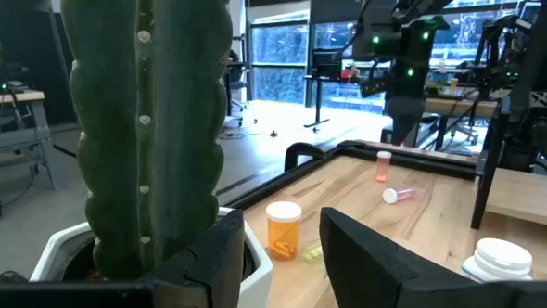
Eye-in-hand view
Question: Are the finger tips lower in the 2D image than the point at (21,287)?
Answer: no

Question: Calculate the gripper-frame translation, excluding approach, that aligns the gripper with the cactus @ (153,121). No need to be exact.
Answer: left: 51 mm; up: 32 mm

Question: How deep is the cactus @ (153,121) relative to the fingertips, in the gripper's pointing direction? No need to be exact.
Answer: 25 mm

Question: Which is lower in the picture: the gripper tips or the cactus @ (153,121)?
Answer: the gripper tips

